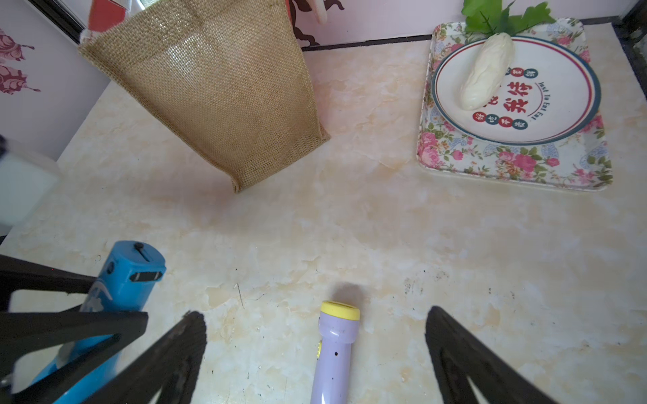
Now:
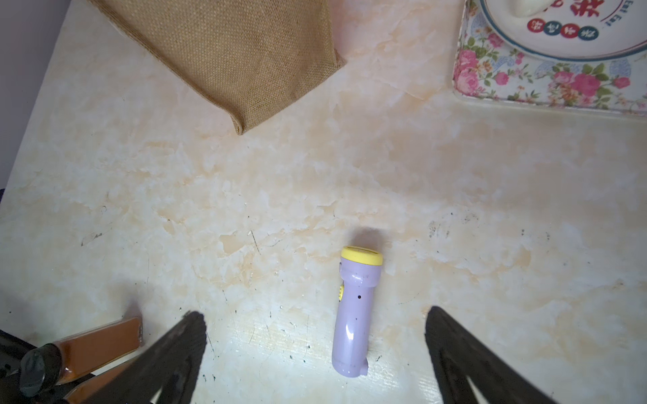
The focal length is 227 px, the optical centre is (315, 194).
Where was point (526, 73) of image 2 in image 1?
[476, 151]
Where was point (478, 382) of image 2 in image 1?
on the gripper
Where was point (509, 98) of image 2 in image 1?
[464, 171]
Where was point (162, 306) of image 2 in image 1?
hidden
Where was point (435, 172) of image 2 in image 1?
[407, 231]
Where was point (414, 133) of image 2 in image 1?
[388, 197]
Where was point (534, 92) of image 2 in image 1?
[484, 167]
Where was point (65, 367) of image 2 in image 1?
moved
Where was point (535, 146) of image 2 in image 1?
[492, 211]
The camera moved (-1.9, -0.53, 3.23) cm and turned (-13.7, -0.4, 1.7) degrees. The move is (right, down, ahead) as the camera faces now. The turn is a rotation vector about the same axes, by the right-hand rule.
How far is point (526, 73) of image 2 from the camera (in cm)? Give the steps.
In image 1: (476, 151)
Lens distortion: small, but non-square pixels can throw off triangulation
Depth by eye ≈ 27.0 cm
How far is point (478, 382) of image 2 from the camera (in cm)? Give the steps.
In image 1: it moves with the camera, so can't triangulate
Depth by eye ≈ 6.8 cm
